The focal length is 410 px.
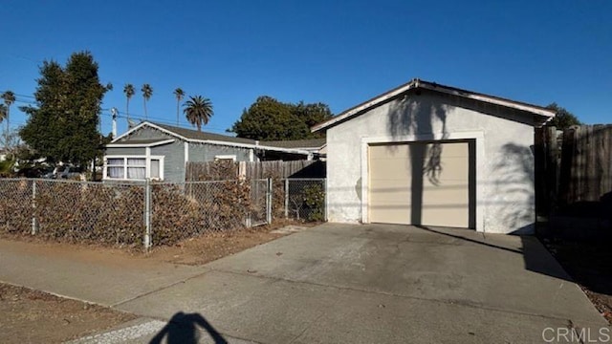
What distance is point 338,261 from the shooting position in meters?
7.03

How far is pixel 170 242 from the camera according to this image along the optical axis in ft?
26.2

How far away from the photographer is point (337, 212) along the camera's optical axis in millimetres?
11695

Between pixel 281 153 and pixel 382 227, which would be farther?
pixel 281 153

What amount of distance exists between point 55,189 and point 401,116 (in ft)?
27.3

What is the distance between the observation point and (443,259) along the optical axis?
23.5 feet

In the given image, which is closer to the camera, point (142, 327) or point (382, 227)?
point (142, 327)

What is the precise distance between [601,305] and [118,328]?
545 centimetres

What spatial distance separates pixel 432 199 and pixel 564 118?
36320mm

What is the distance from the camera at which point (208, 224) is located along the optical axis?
933 cm

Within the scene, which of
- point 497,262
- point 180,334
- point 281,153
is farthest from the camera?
point 281,153

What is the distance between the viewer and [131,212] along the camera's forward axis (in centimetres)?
761

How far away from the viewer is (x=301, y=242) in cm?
873

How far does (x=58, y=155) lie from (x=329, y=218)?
23.2 m

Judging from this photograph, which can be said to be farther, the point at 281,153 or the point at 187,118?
the point at 187,118

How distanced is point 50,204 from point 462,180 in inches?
376

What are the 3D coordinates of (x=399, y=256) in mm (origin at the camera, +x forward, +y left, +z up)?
(7387, -1682, -1527)

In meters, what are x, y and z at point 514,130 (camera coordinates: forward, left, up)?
(9.57, -4.88, 0.97)

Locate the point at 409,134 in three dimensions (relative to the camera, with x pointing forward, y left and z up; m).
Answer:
(10.73, -2.72, 0.99)

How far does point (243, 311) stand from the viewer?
4656 mm

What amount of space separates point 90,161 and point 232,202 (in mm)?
23888

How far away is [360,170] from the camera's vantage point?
1138 cm

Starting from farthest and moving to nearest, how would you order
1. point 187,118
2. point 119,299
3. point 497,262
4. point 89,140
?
point 187,118, point 89,140, point 497,262, point 119,299
